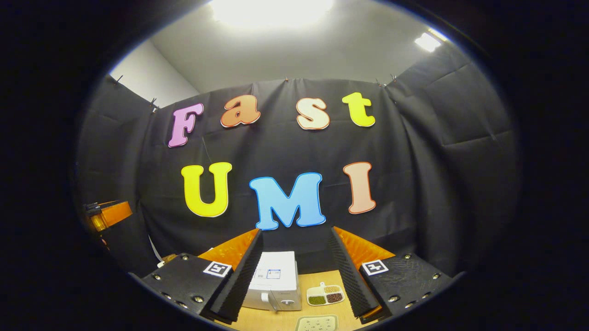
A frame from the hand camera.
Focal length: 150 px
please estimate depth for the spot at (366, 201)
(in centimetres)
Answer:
69.0 centimetres
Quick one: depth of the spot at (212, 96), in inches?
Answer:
29.6 inches
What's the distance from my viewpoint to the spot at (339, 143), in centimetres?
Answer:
74.1 centimetres
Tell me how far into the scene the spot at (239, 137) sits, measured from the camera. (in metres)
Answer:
0.696 metres
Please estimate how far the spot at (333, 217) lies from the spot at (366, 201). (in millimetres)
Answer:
198 millimetres
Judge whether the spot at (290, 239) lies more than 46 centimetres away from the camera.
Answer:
yes
